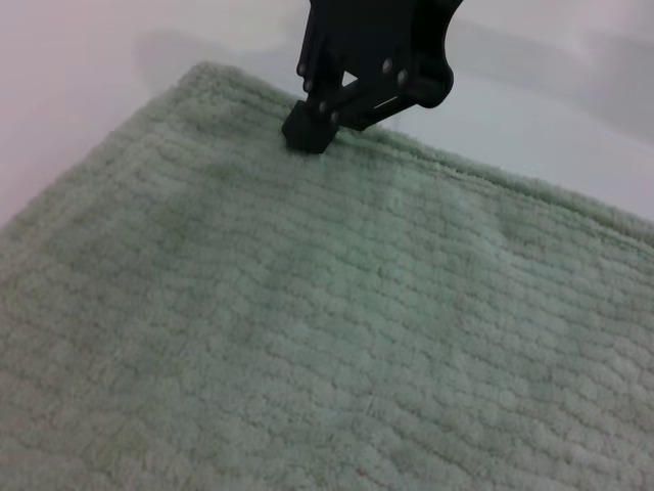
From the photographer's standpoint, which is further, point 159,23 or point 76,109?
point 159,23

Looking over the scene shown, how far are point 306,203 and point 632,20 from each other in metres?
0.33

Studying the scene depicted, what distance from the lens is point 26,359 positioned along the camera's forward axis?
21.0 cm

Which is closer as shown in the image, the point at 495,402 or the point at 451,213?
the point at 495,402

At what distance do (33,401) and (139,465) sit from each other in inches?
1.63

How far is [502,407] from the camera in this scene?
22.3 centimetres

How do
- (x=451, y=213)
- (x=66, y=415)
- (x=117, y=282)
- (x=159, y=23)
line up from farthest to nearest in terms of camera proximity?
(x=159, y=23)
(x=451, y=213)
(x=117, y=282)
(x=66, y=415)

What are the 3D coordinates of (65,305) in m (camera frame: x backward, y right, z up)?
(-0.226, -0.092, -0.021)

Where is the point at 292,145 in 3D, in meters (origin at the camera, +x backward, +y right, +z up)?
(-0.300, -0.013, 0.049)

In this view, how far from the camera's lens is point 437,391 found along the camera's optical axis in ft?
0.73

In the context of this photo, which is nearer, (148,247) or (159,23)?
(148,247)

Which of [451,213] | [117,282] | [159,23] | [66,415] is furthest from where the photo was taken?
[159,23]

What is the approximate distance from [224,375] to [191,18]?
24.8 centimetres

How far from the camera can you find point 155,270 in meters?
0.24

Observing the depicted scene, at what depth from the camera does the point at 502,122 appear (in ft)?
1.16

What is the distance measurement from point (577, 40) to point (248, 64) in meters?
0.23

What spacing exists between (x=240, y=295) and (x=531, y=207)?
0.14 metres

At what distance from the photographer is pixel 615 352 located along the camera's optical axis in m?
0.24

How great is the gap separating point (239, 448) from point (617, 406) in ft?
0.45

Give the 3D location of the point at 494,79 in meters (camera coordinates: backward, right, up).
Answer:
(-0.382, 0.106, 0.103)

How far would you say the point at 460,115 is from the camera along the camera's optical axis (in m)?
0.35

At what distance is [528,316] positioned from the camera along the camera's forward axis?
0.25 m

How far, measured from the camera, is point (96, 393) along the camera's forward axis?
0.20 metres
